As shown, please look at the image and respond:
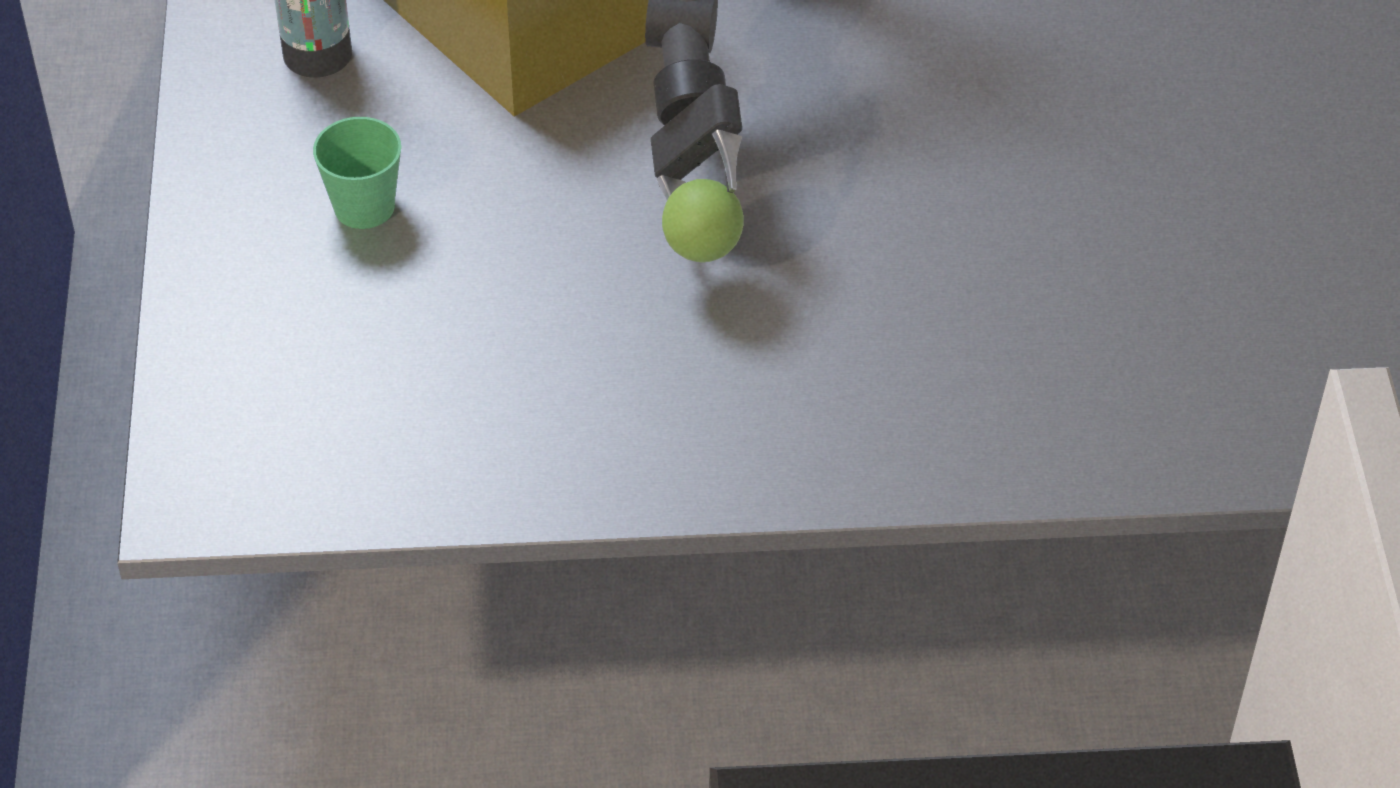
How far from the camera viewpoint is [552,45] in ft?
10.03

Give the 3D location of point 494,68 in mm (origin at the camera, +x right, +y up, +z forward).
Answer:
(-219, 347, 3067)

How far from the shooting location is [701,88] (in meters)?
2.91

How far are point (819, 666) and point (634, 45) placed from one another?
76.9cm

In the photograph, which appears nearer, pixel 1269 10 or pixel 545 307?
pixel 545 307

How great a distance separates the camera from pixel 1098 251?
116.88 inches

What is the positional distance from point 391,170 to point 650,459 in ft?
1.37

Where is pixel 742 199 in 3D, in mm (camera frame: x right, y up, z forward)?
(44, 204, 3013)

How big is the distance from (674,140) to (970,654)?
81.1 centimetres

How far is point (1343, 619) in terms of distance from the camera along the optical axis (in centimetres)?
229.8

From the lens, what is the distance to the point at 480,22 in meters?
3.04

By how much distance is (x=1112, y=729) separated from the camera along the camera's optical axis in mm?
3331

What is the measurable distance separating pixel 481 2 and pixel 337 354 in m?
0.42

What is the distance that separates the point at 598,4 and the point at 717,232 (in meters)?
0.36

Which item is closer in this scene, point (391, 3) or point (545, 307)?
point (545, 307)

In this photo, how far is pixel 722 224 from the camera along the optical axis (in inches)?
112.05

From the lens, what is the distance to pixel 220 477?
9.100 feet

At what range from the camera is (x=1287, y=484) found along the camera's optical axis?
277.5 centimetres

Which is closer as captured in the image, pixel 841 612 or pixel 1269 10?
pixel 1269 10

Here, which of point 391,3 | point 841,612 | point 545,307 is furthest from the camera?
point 841,612

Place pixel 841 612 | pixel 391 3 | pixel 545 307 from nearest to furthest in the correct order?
pixel 545 307, pixel 391 3, pixel 841 612

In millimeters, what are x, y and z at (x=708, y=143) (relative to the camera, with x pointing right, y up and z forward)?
(9, 252, 2899)

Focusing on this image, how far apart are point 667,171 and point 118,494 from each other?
973mm
